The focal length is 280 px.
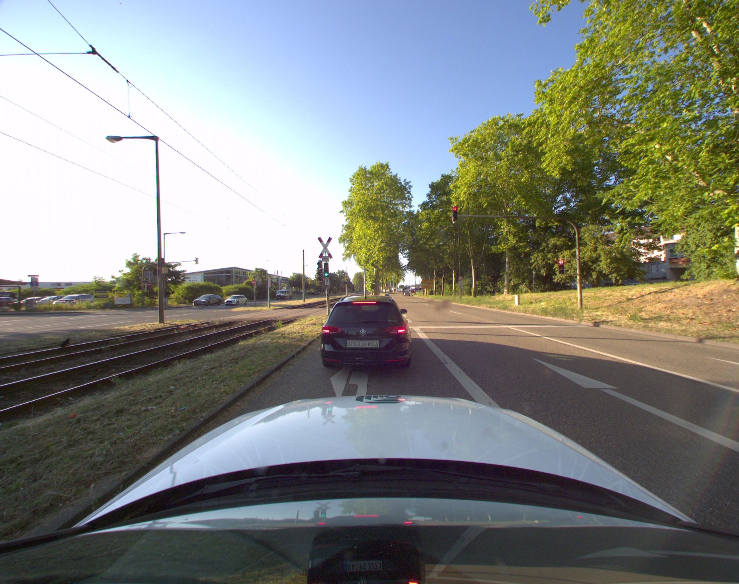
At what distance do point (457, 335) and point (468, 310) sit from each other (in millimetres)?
13249

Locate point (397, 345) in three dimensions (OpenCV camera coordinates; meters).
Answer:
(0.42, 0.99, 5.00)

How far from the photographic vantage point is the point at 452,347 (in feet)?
24.3

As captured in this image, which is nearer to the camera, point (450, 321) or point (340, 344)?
point (340, 344)

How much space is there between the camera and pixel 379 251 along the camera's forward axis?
3437cm

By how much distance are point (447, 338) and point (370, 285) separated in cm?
3265

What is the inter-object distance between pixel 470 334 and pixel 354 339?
585cm

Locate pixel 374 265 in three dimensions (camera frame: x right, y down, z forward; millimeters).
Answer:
(21, -3766, 41661)

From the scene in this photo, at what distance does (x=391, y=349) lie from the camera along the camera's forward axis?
4.78 metres

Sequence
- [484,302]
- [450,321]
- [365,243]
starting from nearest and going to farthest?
[450,321] → [484,302] → [365,243]

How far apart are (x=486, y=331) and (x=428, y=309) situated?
13127mm

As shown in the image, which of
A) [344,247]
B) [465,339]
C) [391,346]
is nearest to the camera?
[391,346]

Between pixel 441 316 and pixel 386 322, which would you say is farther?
pixel 441 316

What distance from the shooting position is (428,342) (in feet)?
27.3

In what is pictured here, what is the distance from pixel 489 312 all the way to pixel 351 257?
49.0 m

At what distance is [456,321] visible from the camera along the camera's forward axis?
13.6 m

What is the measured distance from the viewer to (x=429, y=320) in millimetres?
14316

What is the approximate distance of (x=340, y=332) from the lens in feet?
16.0

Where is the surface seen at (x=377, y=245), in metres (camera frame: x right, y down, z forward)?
(0.38, -5.55, 34.63)

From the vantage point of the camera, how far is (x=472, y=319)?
14304 millimetres

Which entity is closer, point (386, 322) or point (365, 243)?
point (386, 322)

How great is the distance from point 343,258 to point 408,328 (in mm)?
58971

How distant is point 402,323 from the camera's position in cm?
484
